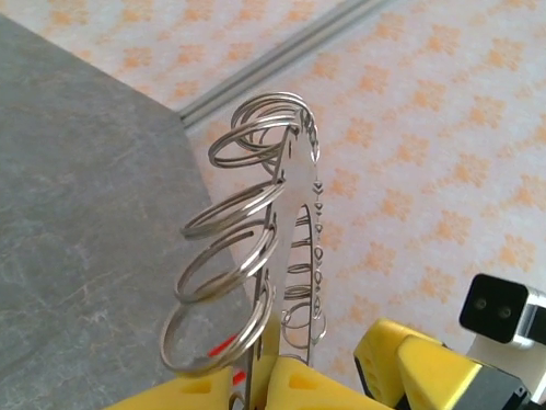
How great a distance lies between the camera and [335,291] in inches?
29.51

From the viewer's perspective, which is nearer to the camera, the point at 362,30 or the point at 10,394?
the point at 10,394

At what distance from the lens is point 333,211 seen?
2.525 feet

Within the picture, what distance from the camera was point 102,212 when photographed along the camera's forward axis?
0.483 metres

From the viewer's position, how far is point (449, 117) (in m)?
0.723

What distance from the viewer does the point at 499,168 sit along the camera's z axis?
688 millimetres

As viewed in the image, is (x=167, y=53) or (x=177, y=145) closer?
(x=167, y=53)

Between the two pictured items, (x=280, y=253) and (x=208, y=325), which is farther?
(x=208, y=325)

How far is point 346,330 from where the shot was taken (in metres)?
0.734

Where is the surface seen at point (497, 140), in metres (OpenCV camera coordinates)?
(0.346, -0.098, 0.694)

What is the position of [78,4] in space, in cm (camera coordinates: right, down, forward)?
(-25.3, -25.9, 54.9)

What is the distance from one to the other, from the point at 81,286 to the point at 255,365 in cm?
37.8

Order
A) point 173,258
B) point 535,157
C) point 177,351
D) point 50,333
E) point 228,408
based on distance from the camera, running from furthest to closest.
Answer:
point 535,157 → point 173,258 → point 177,351 → point 50,333 → point 228,408

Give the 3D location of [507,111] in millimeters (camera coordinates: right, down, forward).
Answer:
(360, -144, 695)

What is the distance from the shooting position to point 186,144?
2.610 feet

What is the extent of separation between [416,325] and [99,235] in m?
0.511

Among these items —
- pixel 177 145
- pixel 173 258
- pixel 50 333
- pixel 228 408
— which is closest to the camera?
pixel 228 408

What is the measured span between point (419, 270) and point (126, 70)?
0.577 m

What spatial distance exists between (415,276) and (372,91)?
0.324 meters

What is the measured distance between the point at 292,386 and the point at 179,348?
0.455 meters

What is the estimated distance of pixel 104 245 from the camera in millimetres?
462

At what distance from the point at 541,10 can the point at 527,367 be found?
0.628m

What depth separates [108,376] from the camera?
0.382m
